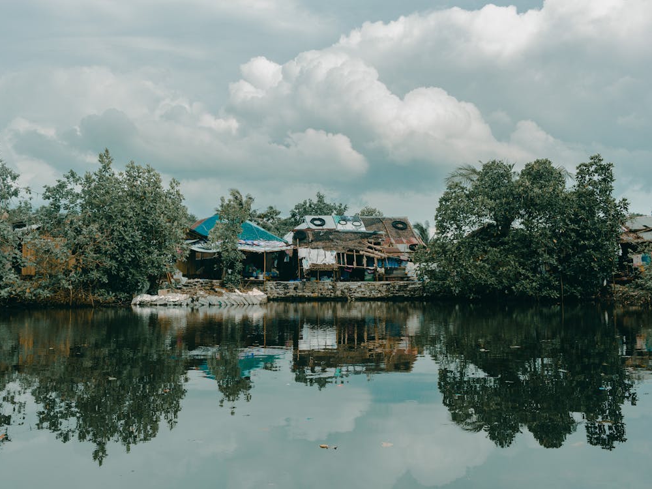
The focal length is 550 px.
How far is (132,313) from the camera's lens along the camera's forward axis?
19.2m

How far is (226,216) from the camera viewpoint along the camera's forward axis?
93.0 ft

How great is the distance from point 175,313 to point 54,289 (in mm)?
6977

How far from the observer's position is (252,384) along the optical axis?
7.07 meters

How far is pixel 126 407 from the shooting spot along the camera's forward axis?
5742 mm

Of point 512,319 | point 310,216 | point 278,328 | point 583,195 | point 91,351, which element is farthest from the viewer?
point 310,216

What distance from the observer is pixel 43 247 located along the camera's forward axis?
21.8 metres

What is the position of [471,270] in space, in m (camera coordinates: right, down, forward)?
(6.92, 1.26, 26.23)

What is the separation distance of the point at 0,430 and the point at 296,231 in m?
28.6

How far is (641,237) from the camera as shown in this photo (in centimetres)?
2762

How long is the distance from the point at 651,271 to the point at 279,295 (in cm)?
1684

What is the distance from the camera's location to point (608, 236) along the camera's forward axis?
26531mm

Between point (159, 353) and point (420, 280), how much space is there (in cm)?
2130

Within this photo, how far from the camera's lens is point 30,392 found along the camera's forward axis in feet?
21.2

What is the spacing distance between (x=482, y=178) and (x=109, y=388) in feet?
80.3

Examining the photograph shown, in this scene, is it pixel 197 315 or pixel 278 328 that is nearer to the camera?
pixel 278 328

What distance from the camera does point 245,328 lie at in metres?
13.9

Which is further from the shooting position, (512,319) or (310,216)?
(310,216)

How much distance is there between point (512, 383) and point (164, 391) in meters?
4.32

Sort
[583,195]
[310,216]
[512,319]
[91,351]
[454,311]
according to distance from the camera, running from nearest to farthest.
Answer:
[91,351], [512,319], [454,311], [583,195], [310,216]

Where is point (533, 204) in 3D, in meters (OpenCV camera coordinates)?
(10.15, -1.97, 27.14)

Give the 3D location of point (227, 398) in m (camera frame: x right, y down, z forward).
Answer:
(-1.14, 1.78, 6.28)

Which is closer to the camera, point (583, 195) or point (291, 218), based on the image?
point (583, 195)
